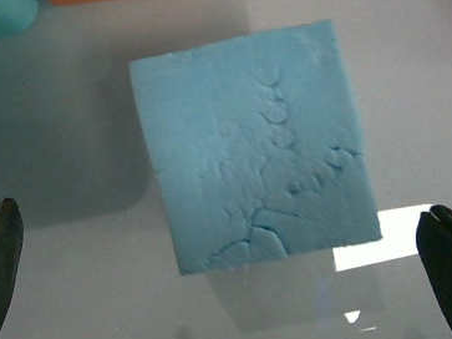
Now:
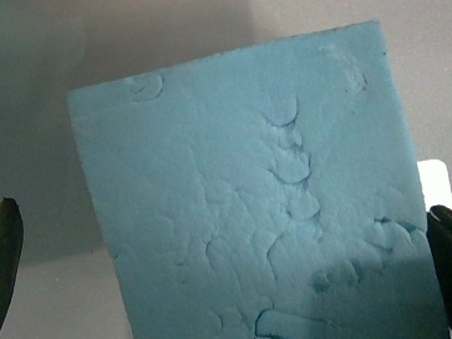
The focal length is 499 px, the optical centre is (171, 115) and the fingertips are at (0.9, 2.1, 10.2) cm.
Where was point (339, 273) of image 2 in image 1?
[307, 183]
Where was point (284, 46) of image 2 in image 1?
[271, 34]
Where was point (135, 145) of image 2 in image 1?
[173, 96]
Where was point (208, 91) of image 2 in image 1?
[222, 62]
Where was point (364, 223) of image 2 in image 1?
[323, 150]
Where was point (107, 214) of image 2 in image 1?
[154, 143]
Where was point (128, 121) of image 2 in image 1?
[169, 81]
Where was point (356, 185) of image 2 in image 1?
[318, 124]
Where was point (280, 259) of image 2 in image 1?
[268, 174]
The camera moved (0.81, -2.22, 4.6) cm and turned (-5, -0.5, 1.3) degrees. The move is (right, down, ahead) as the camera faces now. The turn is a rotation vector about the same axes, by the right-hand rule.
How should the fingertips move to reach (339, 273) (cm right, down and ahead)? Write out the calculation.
In image 1: (307, 183)
Lens distortion: small
Without the rotation = (307, 183) rotated by (5, 0.5, -1.3) degrees = (312, 136)
Disparity in y = 136 - 273 = -137 px
Pixels from centre = 136 - 115 = 21 px
Depth = (focal length * move down - pixels from centre * move ahead) / disparity = (499 * (-2.22) - 21 * 4.6) / (-137) = (-1107.78 - 96.6) / (-137) = -1204.38 / (-137) = 8.8 cm
Right of the camera = (x - centre x) * depth / focal length = (339 - 171) * 8.8 / 499 = 3.0 cm
Down from the camera = (y - centre y) * depth / focal length = (273 - 115) * 8.8 / 499 = 2.8 cm
Offset = (right, down, depth) - fingertips = (3.0, 2.8, 8.8) - (0.9, 2.1, 10.2) = (2.1, 0.7, -1.4) cm
Between the fingers? maybe
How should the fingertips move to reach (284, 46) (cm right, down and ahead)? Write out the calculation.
In image 1: (271, 34)
Lens distortion: small
Without the rotation = (271, 34) rotated by (5, 0.5, -1.3) degrees = (275, -14)
Disparity in y = -14 - 46 = -60 px
Pixels from centre = -14 - 115 = -129 px
Depth = (focal length * move down - pixels from centre * move ahead) / disparity = (499 * (-2.22) - (-129) * 4.6) / (-60) = (-1107.78 - (-593.4)) / (-60) = -514.38 / (-60) = 8.6 cm
Right of the camera = (x - centre x) * depth / focal length = (284 - 171) * 8.6 / 499 = 1.9 cm
Down from the camera = (y - centre y) * depth / focal length = (46 - 115) * 8.6 / 499 = -1.2 cm
Offset = (right, down, depth) - fingertips = (1.9, -1.2, 8.6) - (0.9, 2.1, 10.2) = (1.0, -3.3, -1.6) cm
Between the fingers? no
